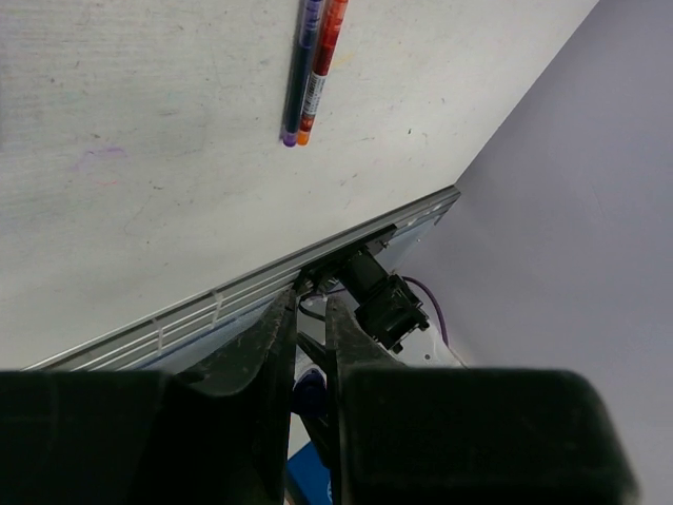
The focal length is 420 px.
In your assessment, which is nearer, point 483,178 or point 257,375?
point 257,375

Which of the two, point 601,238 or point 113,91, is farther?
point 601,238

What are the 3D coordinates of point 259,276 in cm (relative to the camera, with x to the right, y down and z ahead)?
(-8.7, 2.8, 46.8)

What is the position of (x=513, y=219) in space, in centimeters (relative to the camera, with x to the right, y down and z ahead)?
(31.0, -5.7, 72.8)

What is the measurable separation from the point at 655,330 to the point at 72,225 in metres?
0.77

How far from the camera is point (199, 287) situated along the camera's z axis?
0.38 metres

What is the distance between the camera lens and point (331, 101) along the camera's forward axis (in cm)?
29.8

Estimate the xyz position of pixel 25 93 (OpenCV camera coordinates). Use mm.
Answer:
(-122, -63, 159)

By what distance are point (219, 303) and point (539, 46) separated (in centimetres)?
47.6

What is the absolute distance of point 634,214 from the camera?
0.60 meters

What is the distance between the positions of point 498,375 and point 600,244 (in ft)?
2.39

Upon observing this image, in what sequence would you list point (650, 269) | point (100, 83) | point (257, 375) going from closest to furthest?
point (257, 375) → point (100, 83) → point (650, 269)

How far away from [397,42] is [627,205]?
0.49m

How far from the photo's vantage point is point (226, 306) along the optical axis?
1.548 feet

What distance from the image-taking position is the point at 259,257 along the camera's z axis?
42.3 cm

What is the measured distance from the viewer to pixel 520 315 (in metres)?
0.79

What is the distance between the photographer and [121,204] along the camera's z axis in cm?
23.8

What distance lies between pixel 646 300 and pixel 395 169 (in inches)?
18.10

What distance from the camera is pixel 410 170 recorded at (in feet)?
1.71

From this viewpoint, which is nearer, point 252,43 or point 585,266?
point 252,43

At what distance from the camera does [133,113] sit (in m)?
0.20

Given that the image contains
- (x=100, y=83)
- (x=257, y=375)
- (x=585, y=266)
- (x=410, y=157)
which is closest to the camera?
(x=257, y=375)

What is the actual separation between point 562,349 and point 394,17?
69.1 cm
